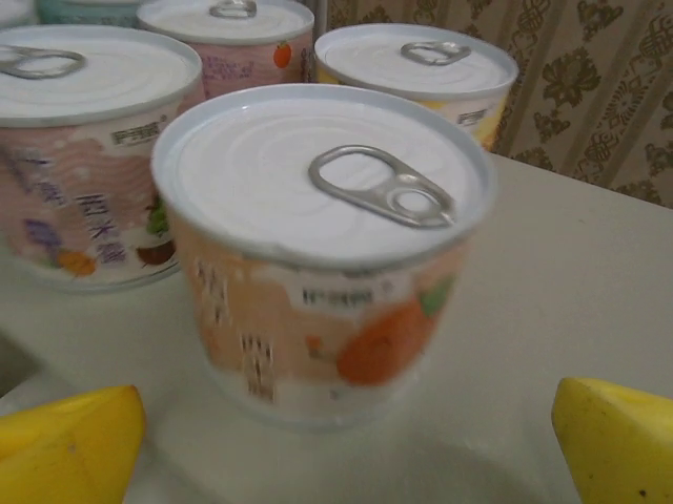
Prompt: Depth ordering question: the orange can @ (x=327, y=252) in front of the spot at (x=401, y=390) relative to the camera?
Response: Yes

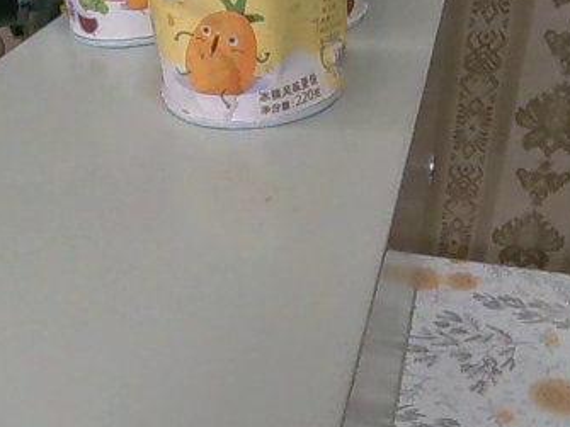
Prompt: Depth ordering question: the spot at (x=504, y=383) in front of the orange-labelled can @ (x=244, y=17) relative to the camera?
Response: No

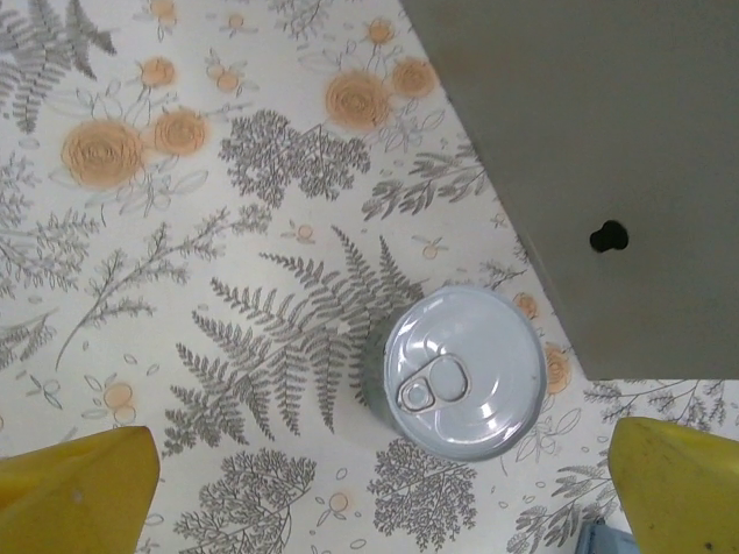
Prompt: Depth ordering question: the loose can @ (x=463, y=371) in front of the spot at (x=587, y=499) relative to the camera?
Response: Yes

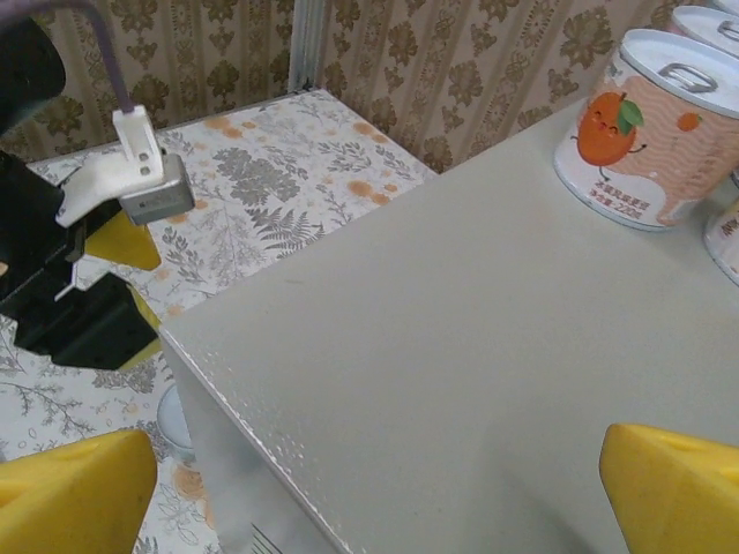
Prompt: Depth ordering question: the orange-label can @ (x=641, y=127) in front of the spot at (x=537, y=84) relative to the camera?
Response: Yes

